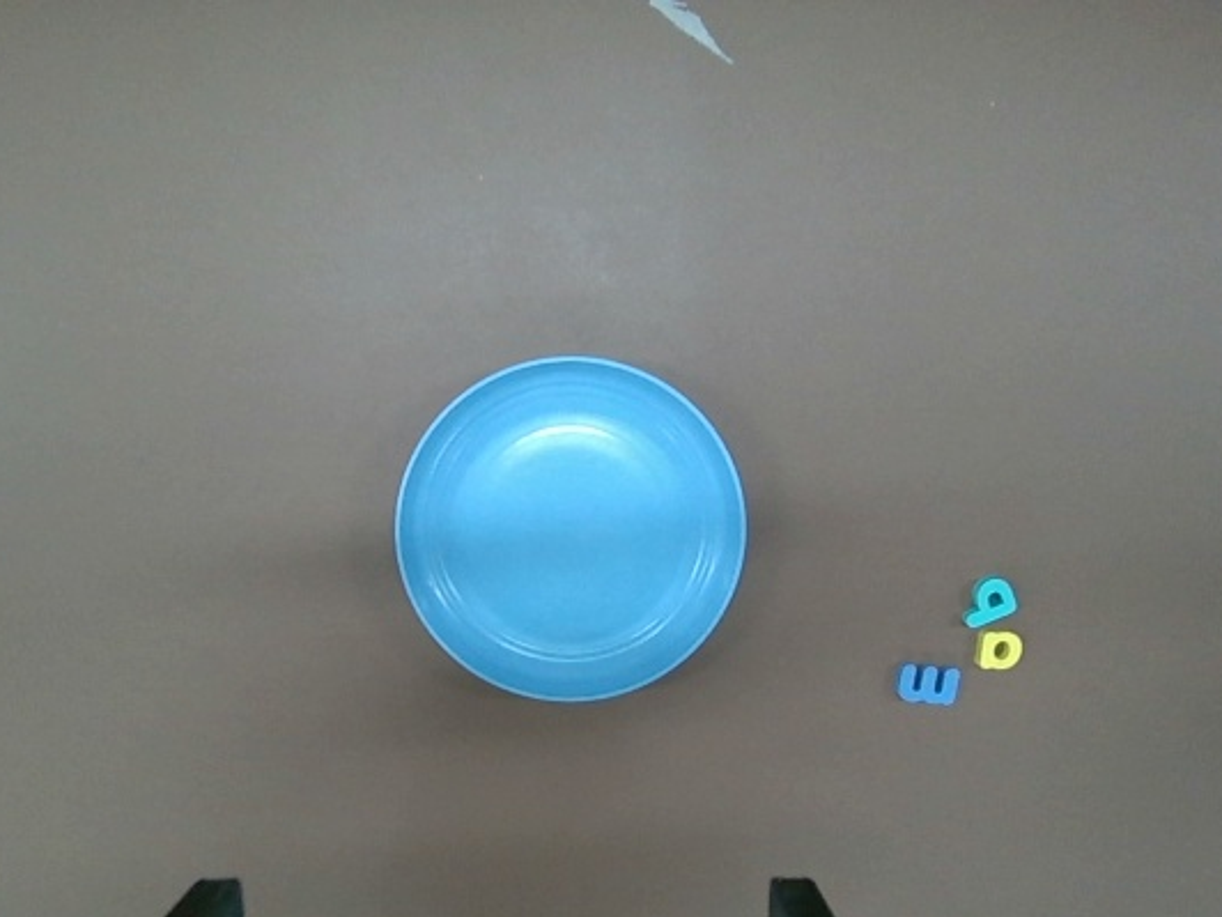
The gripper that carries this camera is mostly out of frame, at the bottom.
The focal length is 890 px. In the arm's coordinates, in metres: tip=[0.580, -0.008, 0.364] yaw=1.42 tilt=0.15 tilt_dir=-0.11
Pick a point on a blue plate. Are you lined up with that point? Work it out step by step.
Blue plate: pixel (570, 515)
Spot straight below the gripper: (542, 520)
Error right in the picture ≈ 0.017 m
Error up in the picture ≈ 0.003 m
Picture right, in the arm's axes = (cos(yaw), sin(yaw)) = (cos(1.42), sin(1.42)) = (0.150, 0.989)
Picture up, in the arm's axes = (-sin(yaw), cos(yaw)) = (-0.989, 0.150)
Move = error right * picture right + error up * picture up = 0.017 * (0.150, 0.989) + 0.003 * (-0.989, 0.150) = (0.000, 0.017) m
Goal = tip + move = (0.580, -0.008) + (0.000, 0.017) = (0.580, 0.009) m
Length of the move = sqrt(0.000^2 + 0.017^2) = 0.017 m
Lined up (within 0.02 m)? 0.017 < 0.02, so yes
